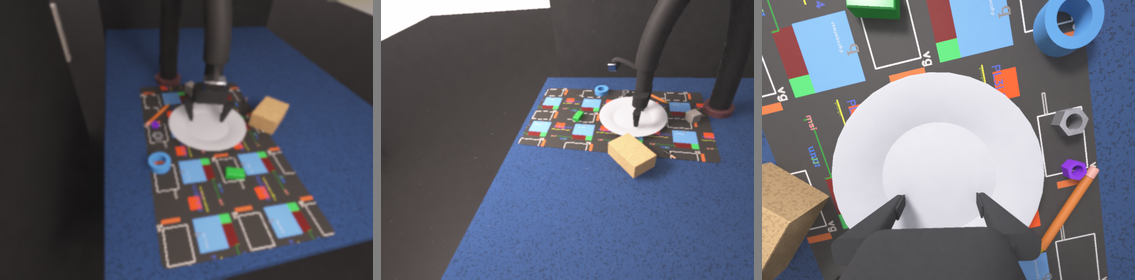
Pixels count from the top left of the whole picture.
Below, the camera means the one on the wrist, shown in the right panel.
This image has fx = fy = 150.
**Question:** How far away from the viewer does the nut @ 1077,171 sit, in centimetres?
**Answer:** Around 17.3cm.

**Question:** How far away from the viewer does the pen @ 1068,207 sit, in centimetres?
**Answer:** Around 17.5cm.

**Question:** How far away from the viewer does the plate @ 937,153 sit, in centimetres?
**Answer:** Around 16.8cm.

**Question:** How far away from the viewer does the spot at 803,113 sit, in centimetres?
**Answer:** Around 16.4cm.

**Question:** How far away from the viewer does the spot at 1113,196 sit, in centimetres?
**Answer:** Around 18.4cm.

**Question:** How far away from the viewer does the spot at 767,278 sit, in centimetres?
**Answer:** Around 15.7cm.

